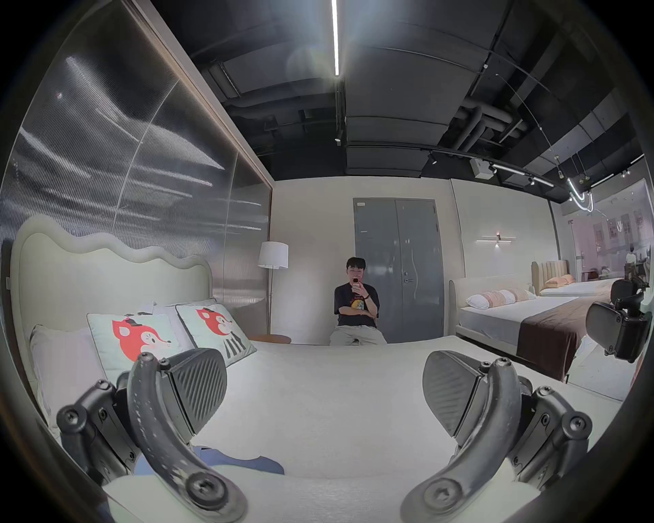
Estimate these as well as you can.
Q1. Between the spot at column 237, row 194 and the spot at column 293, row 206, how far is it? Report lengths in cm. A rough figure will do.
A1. 117 centimeters

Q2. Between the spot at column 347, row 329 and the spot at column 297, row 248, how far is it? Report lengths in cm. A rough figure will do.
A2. 172 centimeters

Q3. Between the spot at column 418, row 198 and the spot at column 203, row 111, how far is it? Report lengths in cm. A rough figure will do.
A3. 326 centimeters

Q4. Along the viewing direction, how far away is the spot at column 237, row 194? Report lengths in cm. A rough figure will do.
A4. 206 centimeters

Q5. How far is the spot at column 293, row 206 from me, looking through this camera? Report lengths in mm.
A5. 3109 millimeters

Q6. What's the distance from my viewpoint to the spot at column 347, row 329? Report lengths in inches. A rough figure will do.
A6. 64 inches

